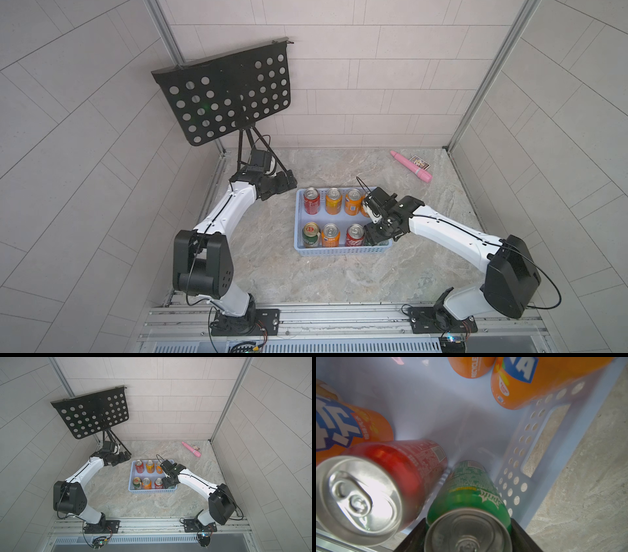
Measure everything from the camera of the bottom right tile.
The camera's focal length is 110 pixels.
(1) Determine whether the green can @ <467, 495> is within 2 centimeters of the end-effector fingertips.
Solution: No.
